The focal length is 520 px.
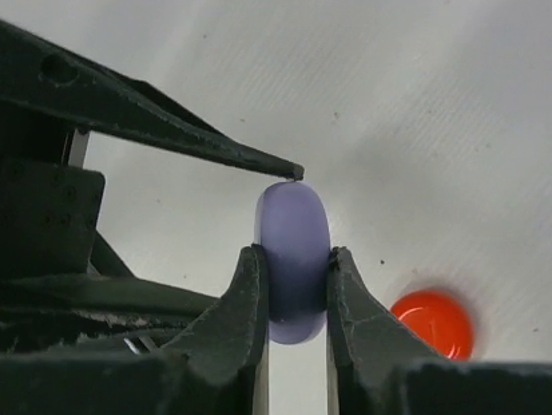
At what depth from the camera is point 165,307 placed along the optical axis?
0.551 ft

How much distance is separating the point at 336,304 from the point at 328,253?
0.120 ft

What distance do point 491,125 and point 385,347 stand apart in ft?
0.752

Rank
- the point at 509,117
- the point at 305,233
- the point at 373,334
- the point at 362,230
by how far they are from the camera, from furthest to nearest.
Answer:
the point at 362,230 > the point at 509,117 > the point at 305,233 > the point at 373,334

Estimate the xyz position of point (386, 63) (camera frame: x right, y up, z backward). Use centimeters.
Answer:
(6.5, 8.5, -30.2)

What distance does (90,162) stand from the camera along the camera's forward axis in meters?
0.424

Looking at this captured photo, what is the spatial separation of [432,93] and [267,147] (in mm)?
111

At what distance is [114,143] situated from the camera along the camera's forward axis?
41.1 centimetres

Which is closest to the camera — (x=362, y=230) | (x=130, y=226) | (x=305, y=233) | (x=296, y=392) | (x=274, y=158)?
(x=305, y=233)

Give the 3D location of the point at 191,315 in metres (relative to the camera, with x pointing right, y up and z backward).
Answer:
(-0.026, -0.034, -0.168)

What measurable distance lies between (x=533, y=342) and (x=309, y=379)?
0.138m

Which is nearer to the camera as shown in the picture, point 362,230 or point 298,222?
point 298,222

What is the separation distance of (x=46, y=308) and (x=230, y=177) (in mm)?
217

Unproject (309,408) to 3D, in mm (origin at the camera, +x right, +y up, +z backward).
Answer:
(22, -128, -333)

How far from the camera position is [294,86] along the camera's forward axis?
33.2cm

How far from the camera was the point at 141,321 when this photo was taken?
0.521 ft

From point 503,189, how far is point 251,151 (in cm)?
16.8

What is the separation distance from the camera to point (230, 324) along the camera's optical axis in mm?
91

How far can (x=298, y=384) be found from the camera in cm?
33.7

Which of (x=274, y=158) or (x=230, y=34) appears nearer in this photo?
(x=274, y=158)

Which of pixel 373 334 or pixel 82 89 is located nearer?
pixel 373 334

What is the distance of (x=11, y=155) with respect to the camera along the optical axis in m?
0.167

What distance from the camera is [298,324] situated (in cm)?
14.4
